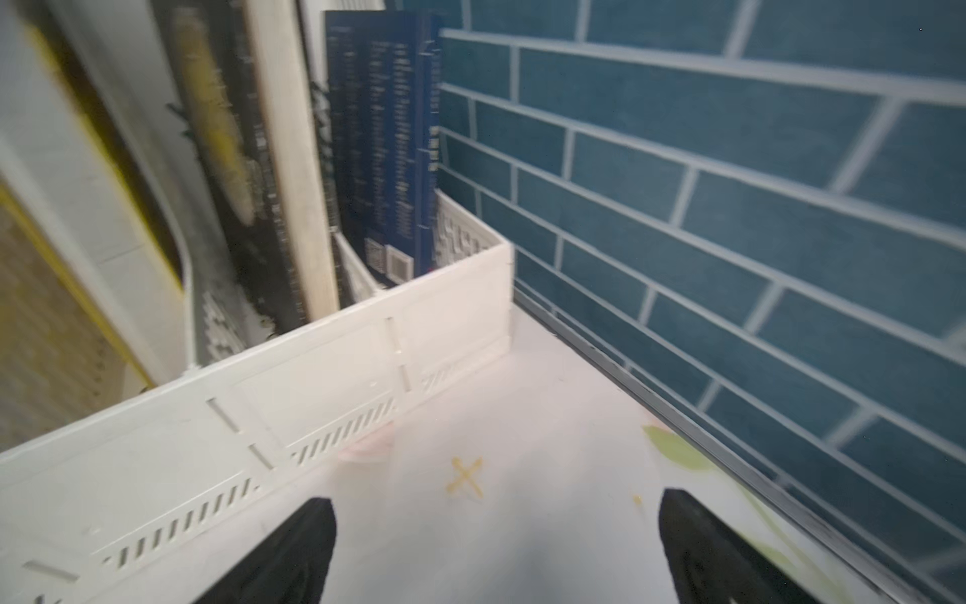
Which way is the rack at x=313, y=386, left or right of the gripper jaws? Left.
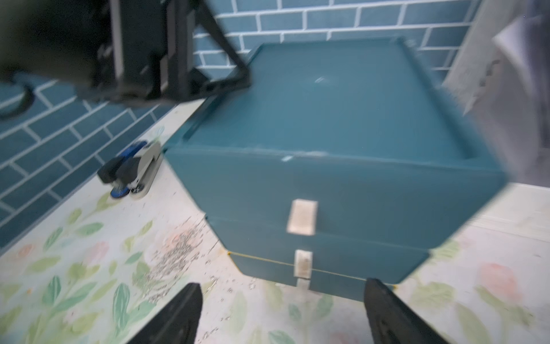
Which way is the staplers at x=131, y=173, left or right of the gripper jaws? Left.
